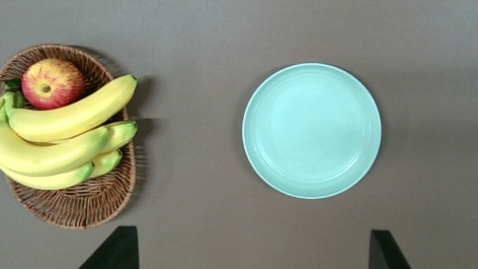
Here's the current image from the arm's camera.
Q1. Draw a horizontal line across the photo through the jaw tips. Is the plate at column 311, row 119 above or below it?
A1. above

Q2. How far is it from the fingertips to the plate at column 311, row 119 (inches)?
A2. approximately 16.6 inches

